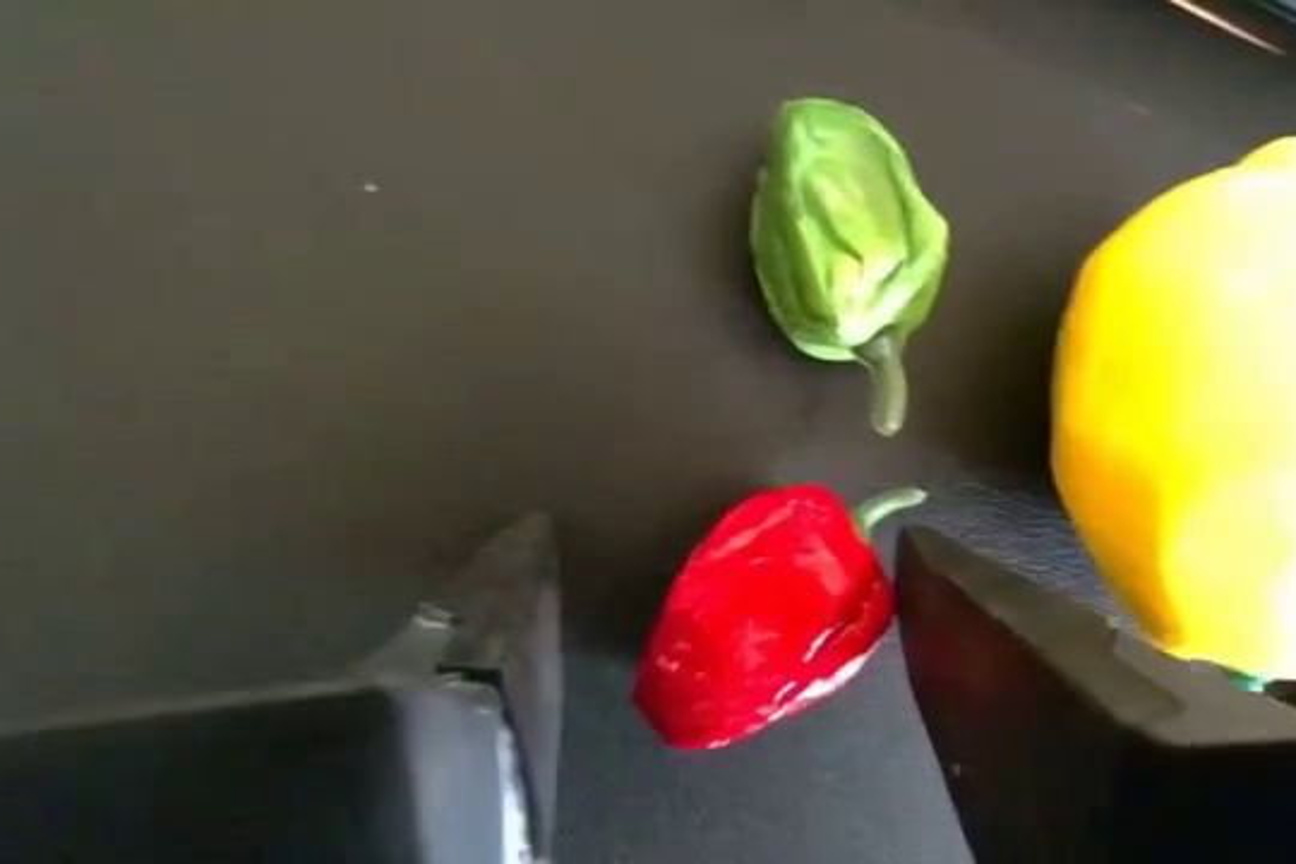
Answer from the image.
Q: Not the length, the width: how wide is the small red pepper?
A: 2.6 cm
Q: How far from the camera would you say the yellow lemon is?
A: 9.2 cm
